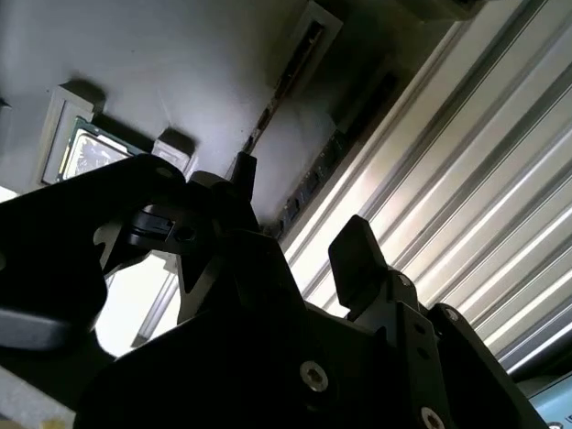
Please tell me the depth of the ram stick seen at (268, 109) as seen from the camera. In millimetres, please.
168 mm

Quick one: depth of the spot at (505, 148)? In millimetres, please.
191 mm

Farther one, the spot at (47, 147) or the spot at (342, 217)?
the spot at (342, 217)

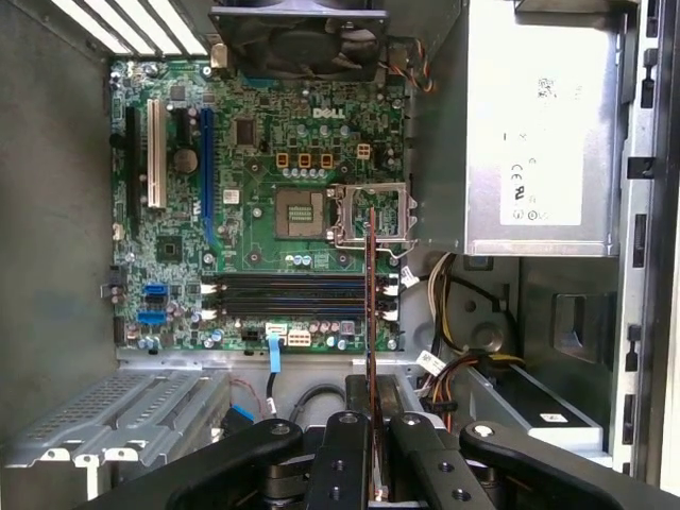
Please tell me the depth of the spot at (187, 311) as seen from the camera. In millimetres, please.
357 mm

Quick one: depth of the spot at (642, 315)? In millimetres, please.
211 mm

Farther one, the spot at (220, 414) or the spot at (610, 489)?
the spot at (220, 414)

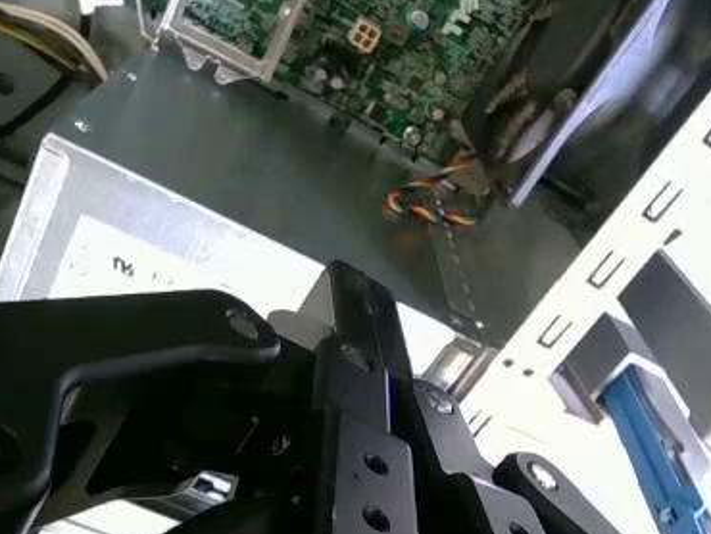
Please tell me the depth of the blurred bluish bar seen at (627, 56) as seen from the camera. In millimetres, please.
197 mm

Quick one: depth of the spot at (391, 387)? In millimetres, please.
125 mm

Farther one, the spot at (20, 314) or the spot at (537, 123)?
the spot at (537, 123)

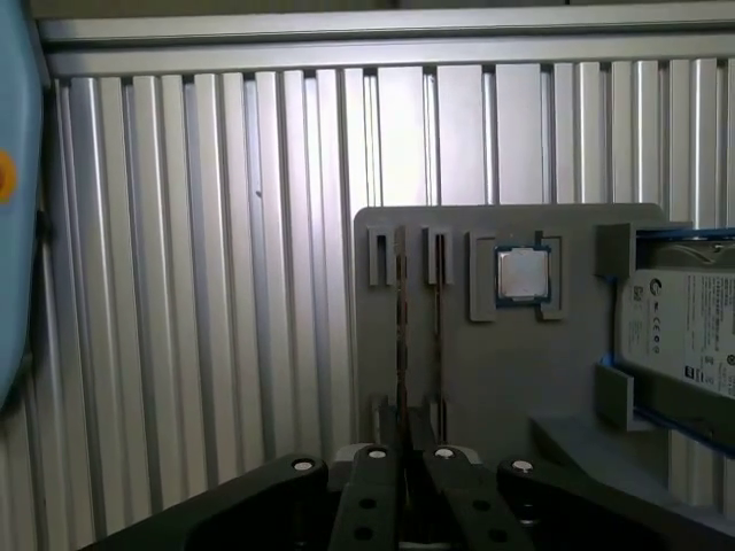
Please tell me the depth of the grey parts tray seen at (482, 379) as seen from the camera. In millimetres, please.
304 mm

Quick one: depth of the spot at (454, 502)? In millimetres, please.
87 mm

